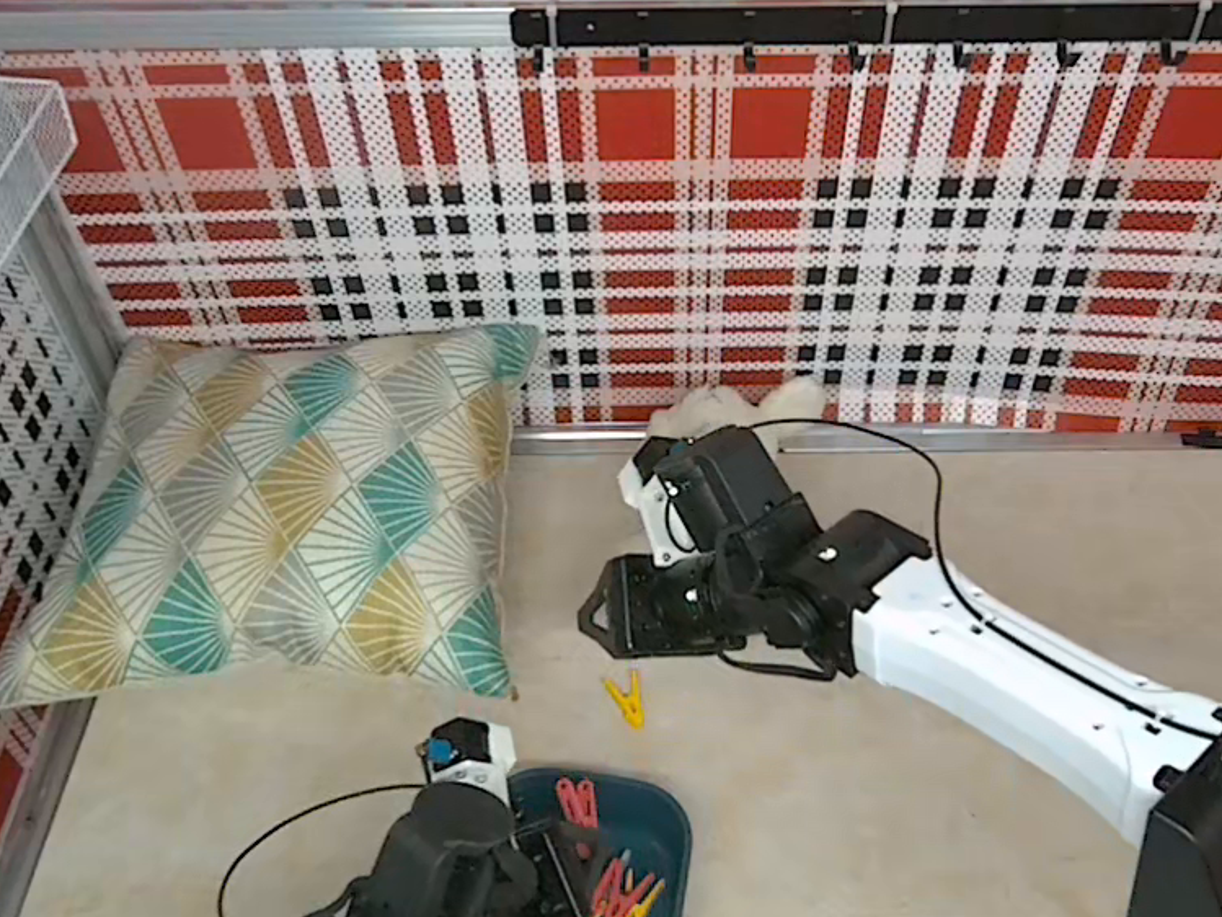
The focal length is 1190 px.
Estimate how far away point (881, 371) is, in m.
1.253
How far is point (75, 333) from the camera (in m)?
1.120
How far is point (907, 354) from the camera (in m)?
1.236
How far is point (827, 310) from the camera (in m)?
1.192
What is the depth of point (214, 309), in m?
1.165
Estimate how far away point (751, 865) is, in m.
0.948
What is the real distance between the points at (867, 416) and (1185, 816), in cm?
82.9
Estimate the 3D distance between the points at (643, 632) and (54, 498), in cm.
65.3
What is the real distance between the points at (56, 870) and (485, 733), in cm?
42.9
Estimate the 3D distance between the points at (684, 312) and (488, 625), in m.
0.413
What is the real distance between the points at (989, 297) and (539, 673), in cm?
57.2
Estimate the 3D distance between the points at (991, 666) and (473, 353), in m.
0.675
